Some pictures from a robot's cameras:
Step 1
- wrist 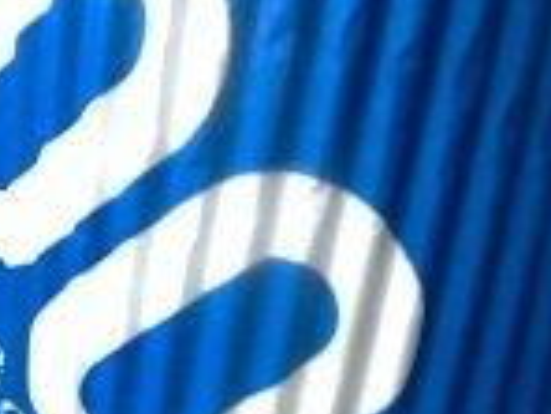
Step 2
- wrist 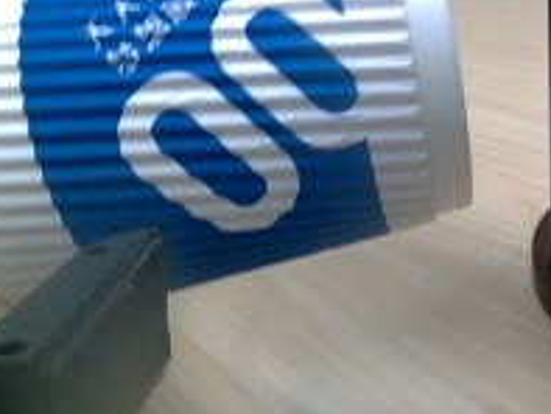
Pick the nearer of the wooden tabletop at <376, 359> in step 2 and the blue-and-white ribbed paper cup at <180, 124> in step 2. blue-and-white ribbed paper cup
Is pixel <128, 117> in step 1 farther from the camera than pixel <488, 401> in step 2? no
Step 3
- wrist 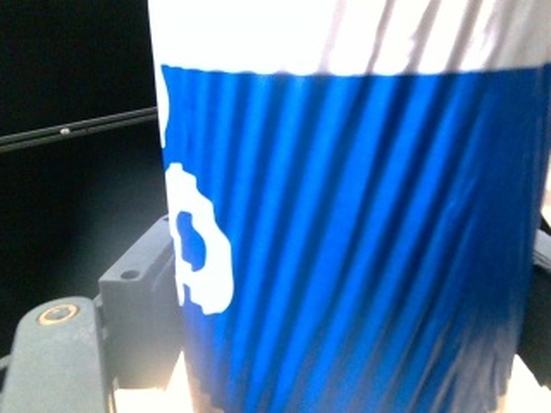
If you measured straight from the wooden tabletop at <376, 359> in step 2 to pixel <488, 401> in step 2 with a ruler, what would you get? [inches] 1.5
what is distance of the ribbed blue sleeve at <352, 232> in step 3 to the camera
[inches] 1.9
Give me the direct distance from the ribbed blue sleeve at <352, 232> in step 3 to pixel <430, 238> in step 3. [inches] 0.4
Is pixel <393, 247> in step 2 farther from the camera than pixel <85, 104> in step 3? no
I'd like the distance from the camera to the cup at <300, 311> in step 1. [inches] 2.1
